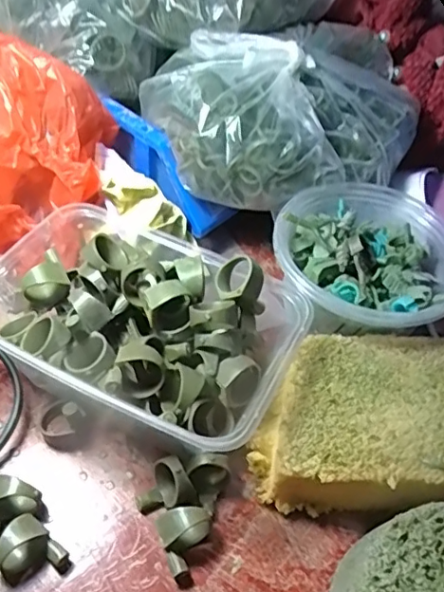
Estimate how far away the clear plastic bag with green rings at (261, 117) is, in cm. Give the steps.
Opposite edges: (145, 119), (418, 105)
Actual size ≈ 18.1 cm
Size in the image = sqrt((418 - 145)^2 + (119 - 105)^2) = 273 px
Focal length ≈ 550 px
Depth = focal length * actual size / size in the image = 550 * 18.1 / 273 = 36.5 cm
